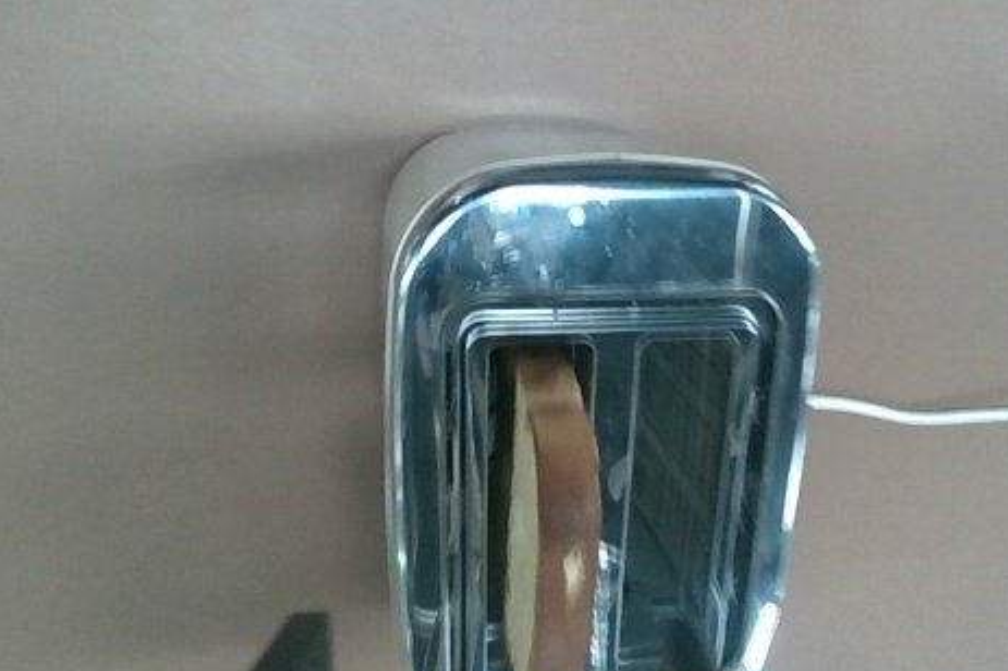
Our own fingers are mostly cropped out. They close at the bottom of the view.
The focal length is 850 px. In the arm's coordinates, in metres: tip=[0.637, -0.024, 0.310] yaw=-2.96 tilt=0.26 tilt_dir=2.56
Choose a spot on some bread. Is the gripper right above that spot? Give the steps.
Bread: pixel (554, 504)
Where the gripper would land: (447, 414)
Offset right in the image ~ 0.028 m
Offset up in the image ~ -0.013 m
Image right, in the arm's axes = (cos(yaw), sin(yaw)) = (cos(-2.96), sin(-2.96)) = (-0.984, -0.181)
Image up, in the arm's axes = (-sin(yaw), cos(yaw)) = (0.181, -0.984)
Move = offset right * image right + offset up * image up = 0.028 * (-0.984, -0.181) + (-0.013) * (0.181, -0.984) = (-0.030, 0.008) m
Goal = tip + move = (0.637, -0.024) + (-0.030, 0.008) = (0.607, -0.016) m
Distance to move = sqrt((-0.030)**2 + 0.008**2) = 0.031 m
Lined up (within 0.02 m)? 0.031 >= 0.02, so no
